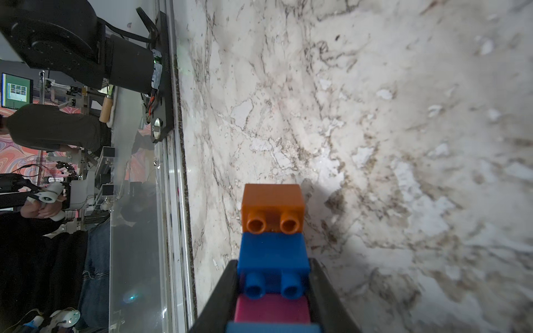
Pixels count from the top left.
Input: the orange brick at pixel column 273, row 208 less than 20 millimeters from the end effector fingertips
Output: No
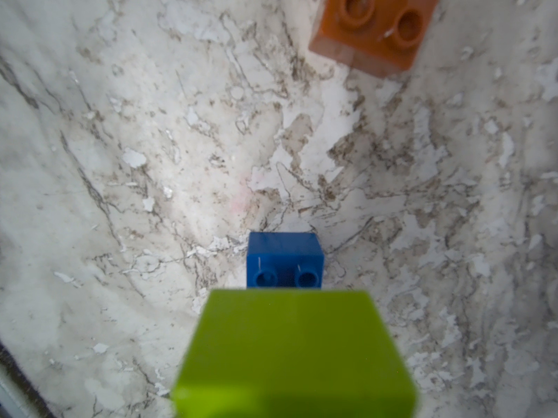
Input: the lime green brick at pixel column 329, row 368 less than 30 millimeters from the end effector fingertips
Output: No
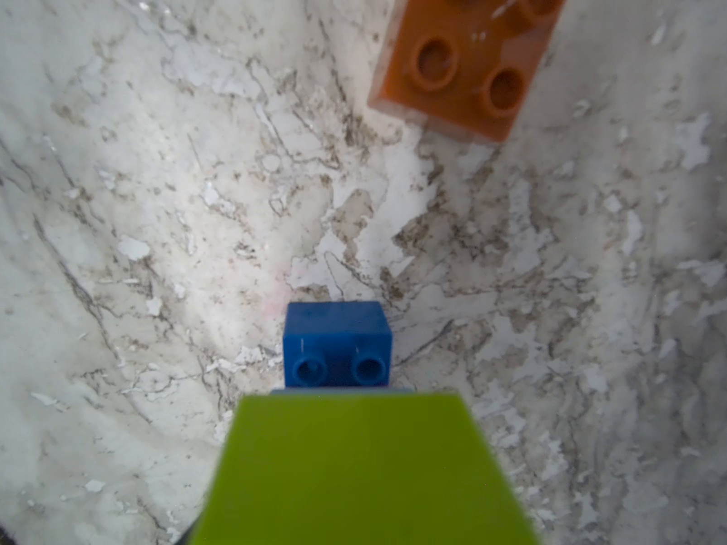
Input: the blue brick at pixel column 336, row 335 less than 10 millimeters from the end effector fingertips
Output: No
